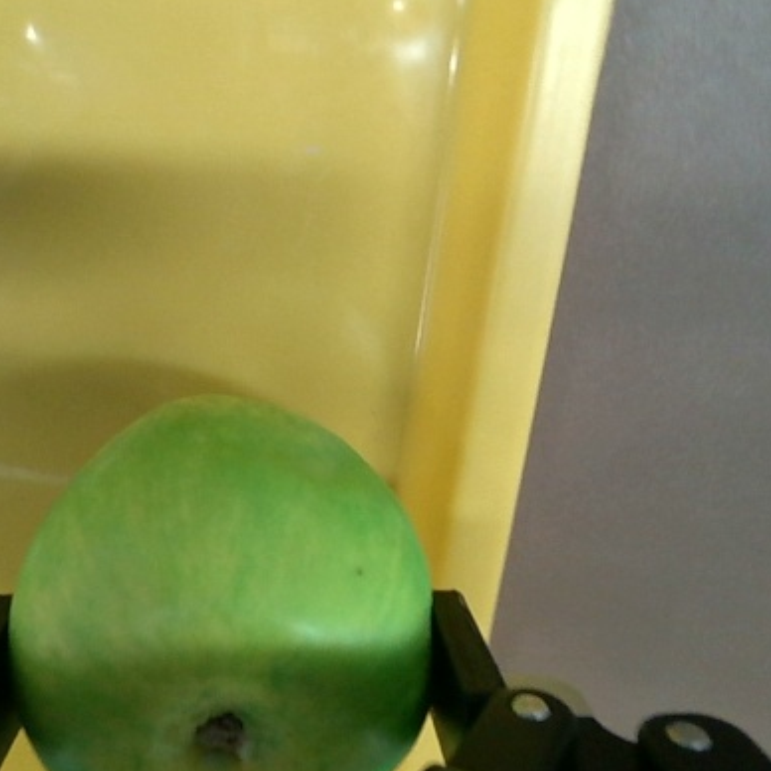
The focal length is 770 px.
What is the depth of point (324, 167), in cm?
18.2
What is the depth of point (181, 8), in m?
0.177
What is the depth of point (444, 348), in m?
0.180
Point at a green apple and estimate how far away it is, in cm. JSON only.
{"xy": [219, 601], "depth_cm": 11.9}
